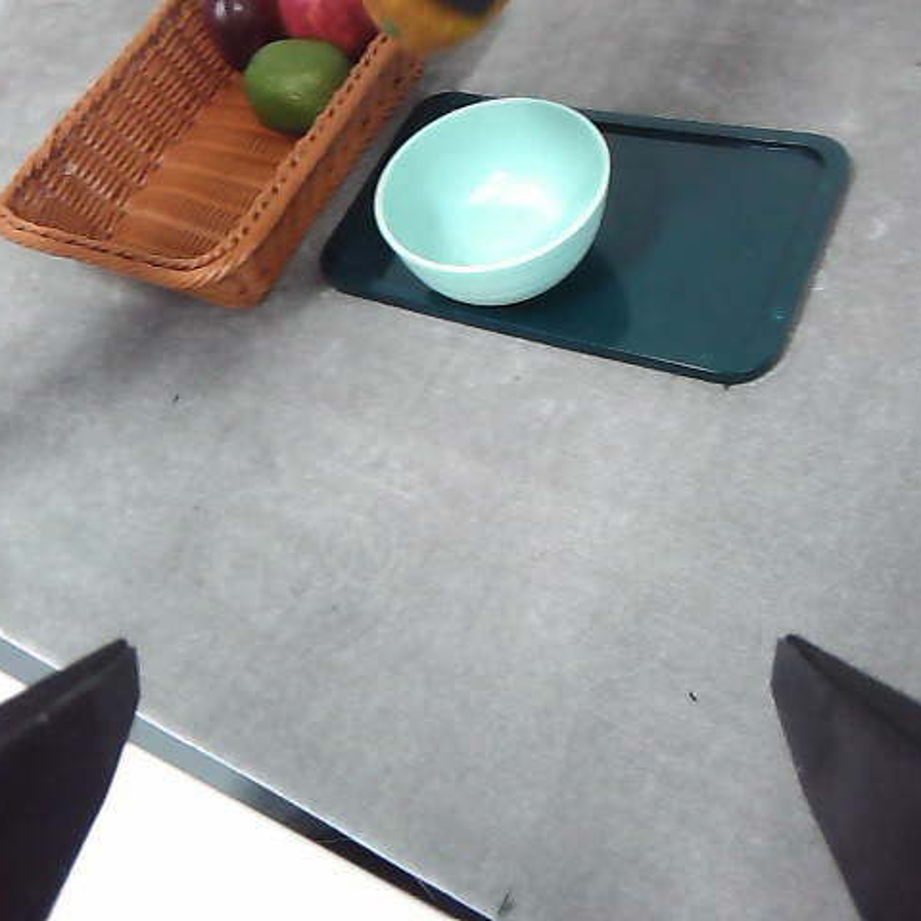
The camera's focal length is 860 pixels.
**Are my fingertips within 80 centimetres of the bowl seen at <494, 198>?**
Yes

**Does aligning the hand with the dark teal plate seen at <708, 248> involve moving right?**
Yes

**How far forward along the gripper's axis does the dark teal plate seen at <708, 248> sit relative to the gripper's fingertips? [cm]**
Approximately 35.8 centimetres.

